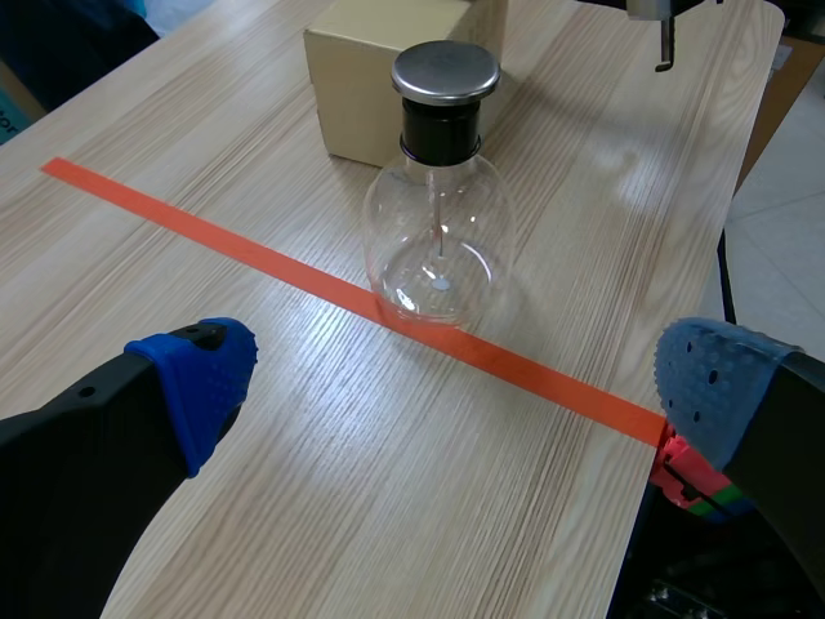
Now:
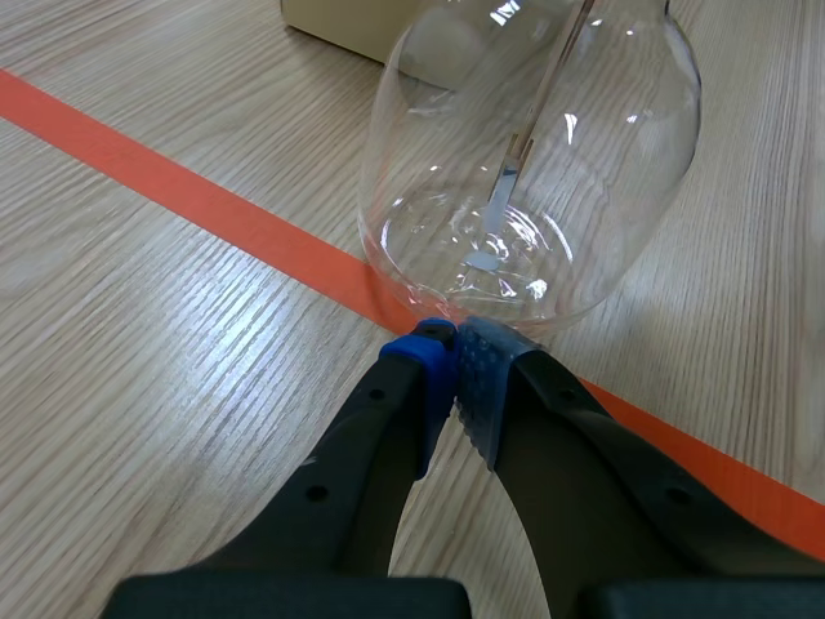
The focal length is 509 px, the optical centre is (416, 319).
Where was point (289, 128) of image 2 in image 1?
[333, 220]
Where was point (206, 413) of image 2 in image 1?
[301, 374]
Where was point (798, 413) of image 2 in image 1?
[625, 353]
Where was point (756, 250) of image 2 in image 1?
[622, 256]
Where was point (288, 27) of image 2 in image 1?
[329, 154]
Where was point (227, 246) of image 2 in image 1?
[305, 294]
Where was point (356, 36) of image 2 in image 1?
[368, 155]
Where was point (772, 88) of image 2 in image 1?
[668, 129]
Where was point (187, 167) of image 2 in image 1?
[282, 253]
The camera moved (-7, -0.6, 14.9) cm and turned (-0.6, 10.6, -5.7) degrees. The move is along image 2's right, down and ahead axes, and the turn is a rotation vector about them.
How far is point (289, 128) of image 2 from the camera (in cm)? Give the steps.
In image 1: (333, 220)
Lens distortion: small
Corrected for the turn = (333, 220) rotated by (0.6, -10.6, 5.7) degrees = (243, 197)
Disparity in y = 197 − 128 = 69 px
Pixels from centre = 197 − 319 = -122 px
Depth = (focal length × move down − pixels from centre × move ahead) / disparity = (509 × (-0.6) − (-122) × 14.9) / 69 = (-305.4 − (-1817.8)) / 69 = 1512.4 / 69 = 21.9 cm
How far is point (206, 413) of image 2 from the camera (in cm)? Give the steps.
In image 1: (301, 374)
Lens distortion: small
Corrected for the turn = (301, 374) rotated by (0.6, -10.6, 5.7) degrees = (192, 355)
Disparity in y = 355 − 413 = -58 px
Pixels from centre = 355 − 319 = 36 px
Depth = (focal length × move down − pixels from centre × move ahead) / disparity = (509 × (-0.6) − 36 × 14.9) / (-58) = (-305.4 − 536.4) / (-58) = -841.8 / (-58) = 14.5 cm
